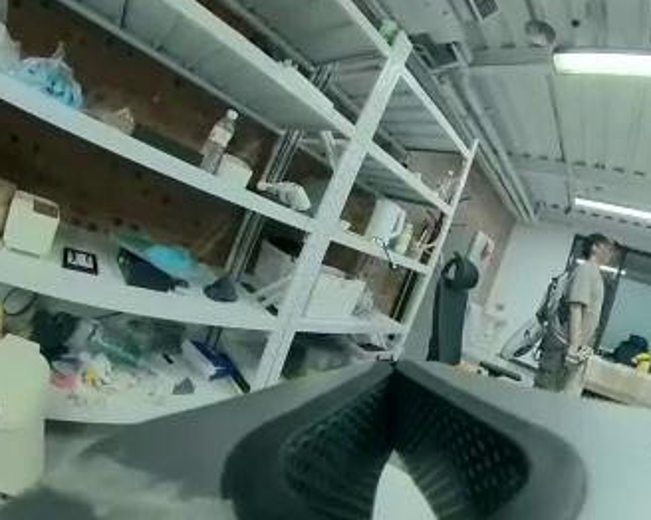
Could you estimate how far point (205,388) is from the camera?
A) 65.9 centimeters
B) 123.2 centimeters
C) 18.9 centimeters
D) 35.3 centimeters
B) 123.2 centimeters
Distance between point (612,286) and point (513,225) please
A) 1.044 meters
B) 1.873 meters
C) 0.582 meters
B) 1.873 meters
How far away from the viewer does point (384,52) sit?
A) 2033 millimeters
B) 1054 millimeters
B) 1054 millimeters
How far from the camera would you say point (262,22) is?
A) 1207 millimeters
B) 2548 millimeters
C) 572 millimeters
A) 1207 millimeters
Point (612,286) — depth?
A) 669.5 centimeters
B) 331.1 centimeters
B) 331.1 centimeters
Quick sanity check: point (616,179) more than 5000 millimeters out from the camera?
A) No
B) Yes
A) No
